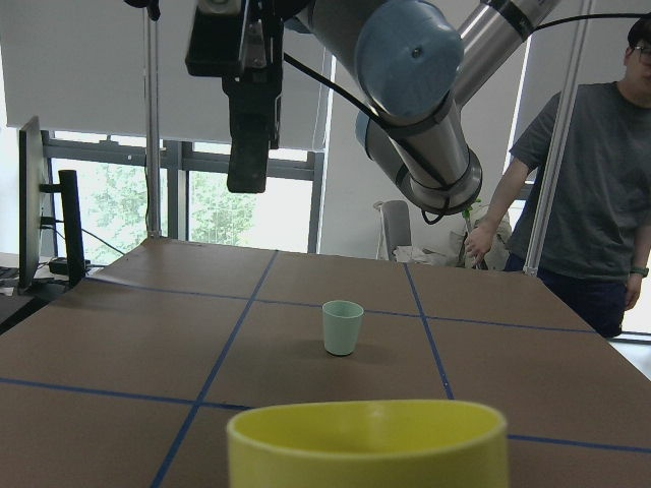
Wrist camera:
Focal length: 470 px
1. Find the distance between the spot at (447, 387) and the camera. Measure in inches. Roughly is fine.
Roughly 32 inches from the viewpoint.
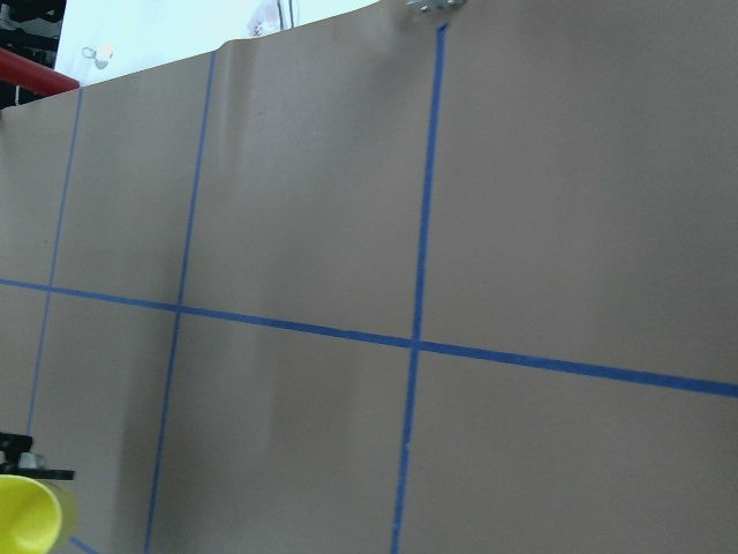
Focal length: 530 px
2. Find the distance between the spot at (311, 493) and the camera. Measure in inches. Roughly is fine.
Roughly 23 inches from the viewpoint.
